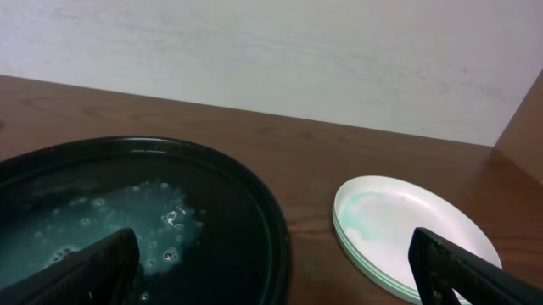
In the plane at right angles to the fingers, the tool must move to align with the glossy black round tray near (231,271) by 4 cm left and 15 cm down.
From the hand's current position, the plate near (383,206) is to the right.
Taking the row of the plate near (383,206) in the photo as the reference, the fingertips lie below it.
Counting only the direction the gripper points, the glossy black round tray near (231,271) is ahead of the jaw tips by 12 cm.
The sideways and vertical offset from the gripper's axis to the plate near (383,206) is 16 cm right and 15 cm down.
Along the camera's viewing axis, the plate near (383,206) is 38 cm out.
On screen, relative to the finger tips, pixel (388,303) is lower.
